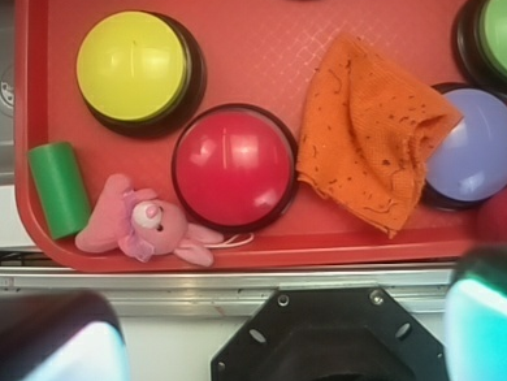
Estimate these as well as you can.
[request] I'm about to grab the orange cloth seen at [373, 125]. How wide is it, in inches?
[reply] About 3.5 inches across.
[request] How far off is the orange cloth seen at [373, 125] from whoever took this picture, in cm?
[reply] Approximately 26.2 centimetres.
